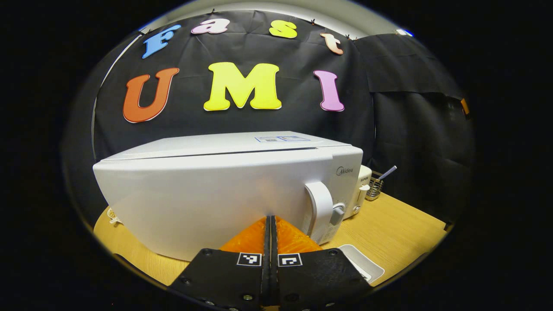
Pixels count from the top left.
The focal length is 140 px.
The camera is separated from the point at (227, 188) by 115 millimetres.
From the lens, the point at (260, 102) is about 568 millimetres away.
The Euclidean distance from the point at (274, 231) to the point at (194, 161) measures 98 millimetres.
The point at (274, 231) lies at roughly 104 millimetres from the camera.
